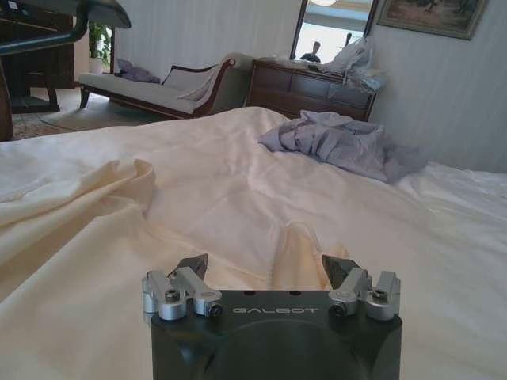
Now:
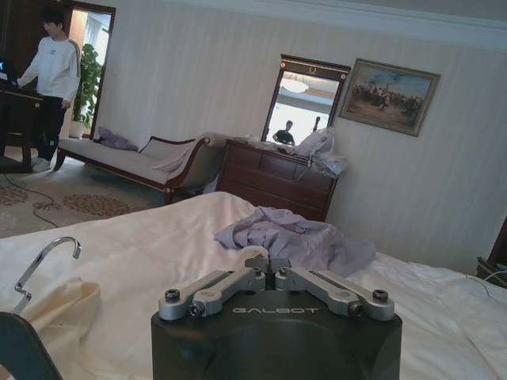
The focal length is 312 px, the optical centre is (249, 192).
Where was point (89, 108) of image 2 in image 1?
[105, 43]
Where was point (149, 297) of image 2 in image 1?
[204, 184]
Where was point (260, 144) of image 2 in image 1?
[289, 63]
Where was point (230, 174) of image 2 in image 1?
[259, 99]
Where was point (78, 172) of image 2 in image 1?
[103, 109]
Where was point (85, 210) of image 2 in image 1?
hidden
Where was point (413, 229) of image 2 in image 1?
[457, 148]
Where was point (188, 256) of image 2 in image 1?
[236, 154]
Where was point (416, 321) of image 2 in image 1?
[487, 214]
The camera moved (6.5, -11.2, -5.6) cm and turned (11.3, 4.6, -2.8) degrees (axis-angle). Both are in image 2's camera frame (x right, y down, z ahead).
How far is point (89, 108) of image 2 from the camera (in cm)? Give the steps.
Same point in image 1: (105, 43)
Lens distortion: small
Corrected for the turn = (105, 43) rotated by (-11.3, -4.6, 2.8) degrees = (91, 102)
Disparity in y = 102 - 108 = -6 px, too small to triangulate
Depth ≈ 481.3 cm
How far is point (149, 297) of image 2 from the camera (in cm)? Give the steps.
Same point in image 1: (204, 184)
Lens distortion: small
Corrected for the turn = (204, 184) rotated by (-11.3, -4.6, 2.8) degrees = (176, 244)
Disparity in y = 244 - 297 = -53 px
Pixels from centre = 244 - 192 = 52 px
Depth = (focal length × move down - pixels from centre × move ahead) / disparity = (312 × (-11.2) - 52 × (-5.6)) / (-53) = (-3494.4 - (-291.2)) / (-53) = -3203.2 / (-53) = 60.4 cm
